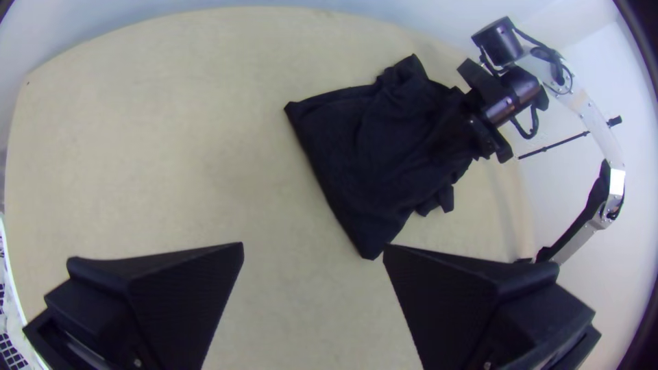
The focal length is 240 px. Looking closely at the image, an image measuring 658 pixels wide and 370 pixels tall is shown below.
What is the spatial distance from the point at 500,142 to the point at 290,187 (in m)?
0.271

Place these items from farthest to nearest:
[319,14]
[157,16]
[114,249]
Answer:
1. [319,14]
2. [157,16]
3. [114,249]

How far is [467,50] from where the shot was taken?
69.8 centimetres

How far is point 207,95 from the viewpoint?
247mm

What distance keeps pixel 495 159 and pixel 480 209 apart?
7.44 inches

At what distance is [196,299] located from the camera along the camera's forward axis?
2.58 inches

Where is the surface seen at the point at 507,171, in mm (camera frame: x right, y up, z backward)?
(552, 51, -498)

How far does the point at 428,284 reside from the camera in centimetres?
7.0

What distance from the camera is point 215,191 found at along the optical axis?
0.231m

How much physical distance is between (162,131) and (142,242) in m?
0.122

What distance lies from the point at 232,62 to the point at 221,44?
4.2 cm

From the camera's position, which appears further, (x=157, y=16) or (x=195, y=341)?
(x=157, y=16)

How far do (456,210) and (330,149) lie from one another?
0.262 m

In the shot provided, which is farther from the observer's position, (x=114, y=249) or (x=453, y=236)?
(x=453, y=236)

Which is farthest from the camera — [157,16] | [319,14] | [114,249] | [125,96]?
[319,14]

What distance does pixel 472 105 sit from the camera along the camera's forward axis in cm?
25.5

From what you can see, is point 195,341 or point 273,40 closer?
point 195,341

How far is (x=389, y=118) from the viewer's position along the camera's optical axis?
31.3 cm

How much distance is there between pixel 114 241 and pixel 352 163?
0.946 ft

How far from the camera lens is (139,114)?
21.2 centimetres

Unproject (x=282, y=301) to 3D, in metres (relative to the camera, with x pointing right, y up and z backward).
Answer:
(-0.031, -0.120, -0.231)

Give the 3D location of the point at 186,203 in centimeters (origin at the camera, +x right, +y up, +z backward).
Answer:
(-12.8, -1.4, -21.8)

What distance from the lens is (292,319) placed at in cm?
23.0
